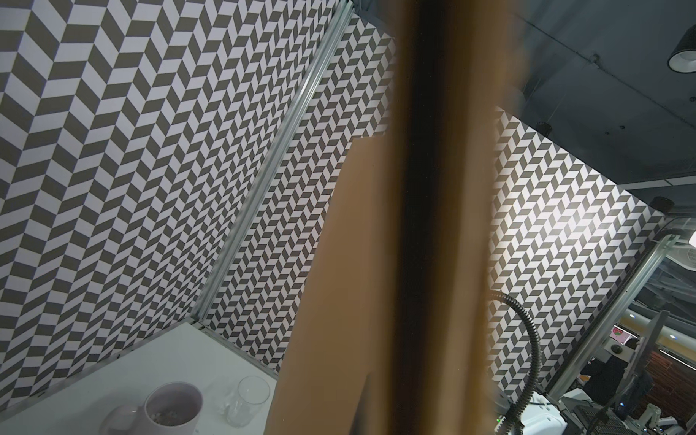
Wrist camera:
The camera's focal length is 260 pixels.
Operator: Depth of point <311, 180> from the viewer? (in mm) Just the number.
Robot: 746
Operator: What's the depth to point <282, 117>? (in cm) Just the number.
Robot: 71.5
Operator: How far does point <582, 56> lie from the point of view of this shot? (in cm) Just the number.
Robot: 211.7
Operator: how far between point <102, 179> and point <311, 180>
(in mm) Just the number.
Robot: 428
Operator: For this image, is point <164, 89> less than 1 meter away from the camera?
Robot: Yes
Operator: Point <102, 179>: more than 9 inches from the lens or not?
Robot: Yes
